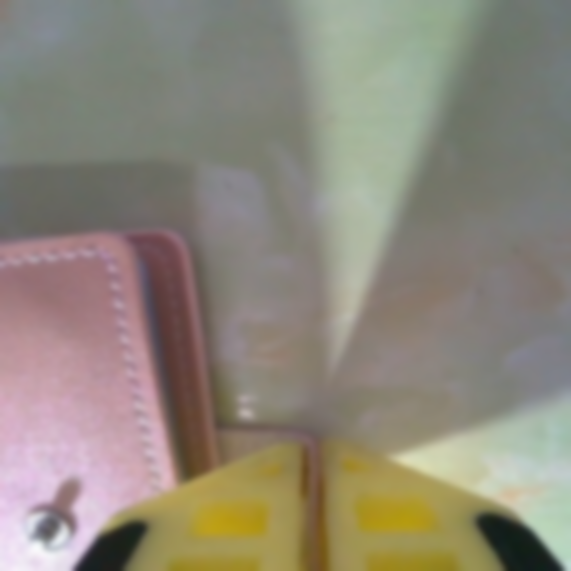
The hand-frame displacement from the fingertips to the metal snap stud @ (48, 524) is 4.9 cm left, 0.8 cm down and 0.7 cm back.
